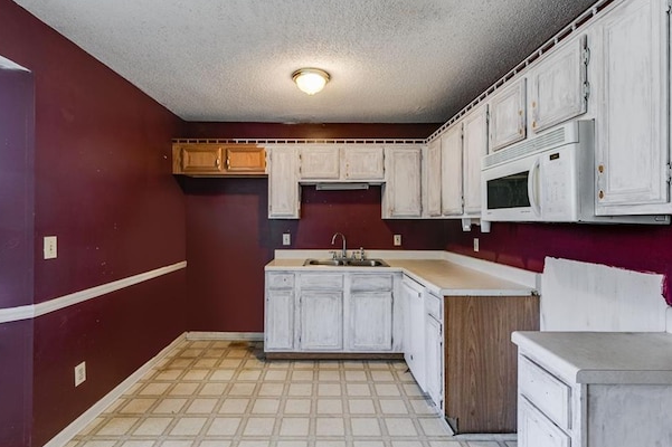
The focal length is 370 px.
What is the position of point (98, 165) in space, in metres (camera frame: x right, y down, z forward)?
(-1.63, -0.39, 2.49)

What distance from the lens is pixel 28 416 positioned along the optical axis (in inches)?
74.6

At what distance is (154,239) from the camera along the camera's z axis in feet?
10.8

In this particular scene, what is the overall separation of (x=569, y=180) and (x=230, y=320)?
11.5 ft

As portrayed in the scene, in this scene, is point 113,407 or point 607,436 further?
point 113,407

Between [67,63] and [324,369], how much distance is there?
116 inches

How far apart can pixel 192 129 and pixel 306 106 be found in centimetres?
141

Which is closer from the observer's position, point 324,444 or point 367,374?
point 324,444

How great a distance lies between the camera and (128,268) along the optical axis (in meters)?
2.86

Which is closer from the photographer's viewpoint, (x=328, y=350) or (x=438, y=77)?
(x=438, y=77)

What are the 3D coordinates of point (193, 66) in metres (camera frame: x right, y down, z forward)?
(-1.00, -1.11, 2.57)

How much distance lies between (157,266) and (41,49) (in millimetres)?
1916

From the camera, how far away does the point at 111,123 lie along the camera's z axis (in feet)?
8.66

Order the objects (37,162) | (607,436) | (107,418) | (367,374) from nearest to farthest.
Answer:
(607,436) < (37,162) < (107,418) < (367,374)

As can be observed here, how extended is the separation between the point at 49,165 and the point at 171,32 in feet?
3.36

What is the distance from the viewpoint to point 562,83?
5.44 ft

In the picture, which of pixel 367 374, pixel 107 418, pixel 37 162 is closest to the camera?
pixel 37 162

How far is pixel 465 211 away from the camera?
2806 millimetres

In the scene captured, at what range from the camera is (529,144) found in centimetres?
187

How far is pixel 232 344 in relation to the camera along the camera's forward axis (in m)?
3.89

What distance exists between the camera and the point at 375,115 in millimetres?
3788

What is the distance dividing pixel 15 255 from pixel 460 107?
358 cm

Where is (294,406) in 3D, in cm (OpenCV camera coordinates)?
(-29, 129, 261)
